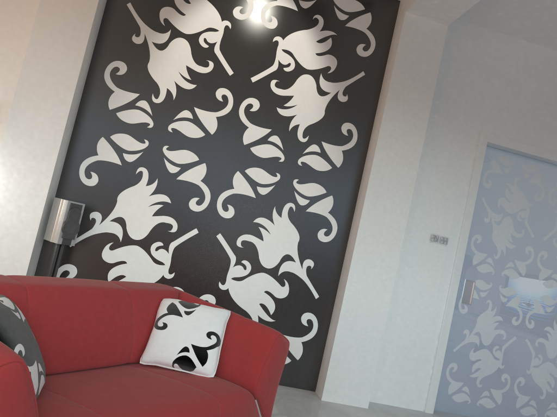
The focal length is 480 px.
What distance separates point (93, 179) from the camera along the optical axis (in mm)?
3825

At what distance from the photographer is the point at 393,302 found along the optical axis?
4203 mm

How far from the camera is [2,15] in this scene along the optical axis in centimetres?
375

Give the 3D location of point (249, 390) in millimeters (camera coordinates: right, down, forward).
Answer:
(-148, 942, 2496)

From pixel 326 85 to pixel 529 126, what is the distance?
1.96 metres

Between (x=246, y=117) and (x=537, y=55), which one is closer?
(x=246, y=117)

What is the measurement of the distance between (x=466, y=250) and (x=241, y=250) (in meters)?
2.08

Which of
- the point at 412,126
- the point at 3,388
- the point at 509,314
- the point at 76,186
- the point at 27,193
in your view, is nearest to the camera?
the point at 3,388

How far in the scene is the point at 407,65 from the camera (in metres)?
4.08

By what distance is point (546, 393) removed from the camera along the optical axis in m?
4.51

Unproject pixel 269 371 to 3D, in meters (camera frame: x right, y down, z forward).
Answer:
(-0.05, 0.86, 2.54)

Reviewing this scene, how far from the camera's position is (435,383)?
13.8 feet

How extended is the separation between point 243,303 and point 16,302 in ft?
7.08

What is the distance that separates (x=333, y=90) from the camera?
4.18 meters

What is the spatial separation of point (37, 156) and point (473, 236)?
3.74 meters

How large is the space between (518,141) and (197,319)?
11.2ft

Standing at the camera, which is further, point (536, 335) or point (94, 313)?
point (536, 335)

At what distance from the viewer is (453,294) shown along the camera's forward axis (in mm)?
4276

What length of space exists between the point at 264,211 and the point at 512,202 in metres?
2.36

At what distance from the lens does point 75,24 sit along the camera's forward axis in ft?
12.0

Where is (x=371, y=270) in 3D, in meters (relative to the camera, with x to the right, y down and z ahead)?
(0.77, 0.51, 3.97)

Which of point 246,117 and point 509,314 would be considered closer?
point 246,117

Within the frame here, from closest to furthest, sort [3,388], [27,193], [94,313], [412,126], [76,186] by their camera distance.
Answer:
1. [3,388]
2. [94,313]
3. [27,193]
4. [76,186]
5. [412,126]
